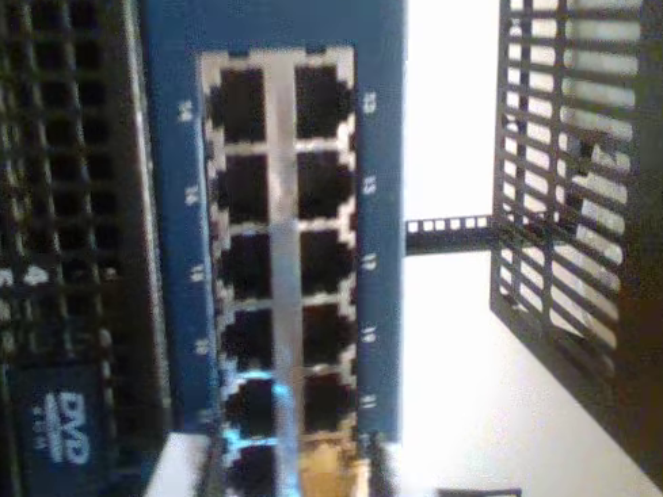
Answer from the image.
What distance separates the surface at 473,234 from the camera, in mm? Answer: 870 mm
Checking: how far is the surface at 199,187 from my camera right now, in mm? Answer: 141 mm
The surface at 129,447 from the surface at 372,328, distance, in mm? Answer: 48 mm
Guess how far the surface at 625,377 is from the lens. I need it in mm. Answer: 388 mm
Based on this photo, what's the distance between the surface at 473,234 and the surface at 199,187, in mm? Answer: 749 mm
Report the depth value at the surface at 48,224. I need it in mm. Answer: 129 mm
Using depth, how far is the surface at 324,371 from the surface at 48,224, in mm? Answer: 57 mm
